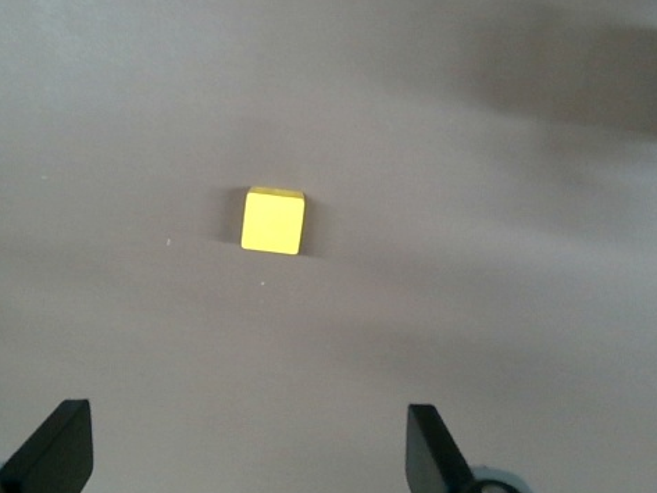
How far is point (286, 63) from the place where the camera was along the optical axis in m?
0.474

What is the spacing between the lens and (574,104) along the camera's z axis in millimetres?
501

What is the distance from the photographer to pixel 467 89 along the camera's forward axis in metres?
0.491

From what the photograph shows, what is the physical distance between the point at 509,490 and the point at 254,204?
1.195ft

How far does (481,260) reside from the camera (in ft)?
1.735

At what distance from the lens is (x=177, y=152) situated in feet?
1.590

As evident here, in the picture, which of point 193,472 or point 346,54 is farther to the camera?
point 193,472

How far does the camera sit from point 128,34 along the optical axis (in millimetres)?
458

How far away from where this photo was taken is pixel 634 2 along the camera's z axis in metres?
0.484

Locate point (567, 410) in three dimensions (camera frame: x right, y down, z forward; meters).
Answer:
(0.242, 0.166, 0.571)

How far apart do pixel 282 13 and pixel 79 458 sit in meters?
0.417

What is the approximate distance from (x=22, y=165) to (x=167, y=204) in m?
0.139

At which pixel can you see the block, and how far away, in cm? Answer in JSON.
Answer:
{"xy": [274, 222], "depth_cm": 45.6}

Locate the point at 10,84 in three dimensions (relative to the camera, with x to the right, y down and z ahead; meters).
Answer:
(-0.289, -0.148, 0.460)

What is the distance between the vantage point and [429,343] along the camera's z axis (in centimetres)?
54.4

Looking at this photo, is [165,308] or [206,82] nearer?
[206,82]

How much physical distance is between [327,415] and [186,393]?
0.144 metres

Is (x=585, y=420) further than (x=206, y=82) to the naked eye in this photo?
Yes
